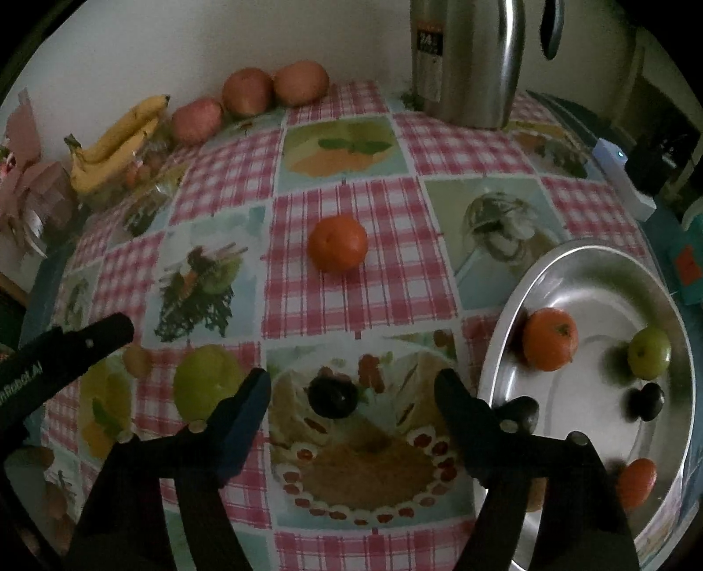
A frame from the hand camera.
Prompt: With y measured upward from the image's bottom edge, which of the dark plum located at 332,396 or the tangerine located at 337,243 comes first when sorting by y descending?
A. the dark plum
B. the tangerine
Response: B.

Prompt: If you cropped rows off the bottom of the photo one at a time, which of the tangerine located at 337,243 or the dark plum located at 332,396 would disappear first?
A. the tangerine
B. the dark plum
Response: B.

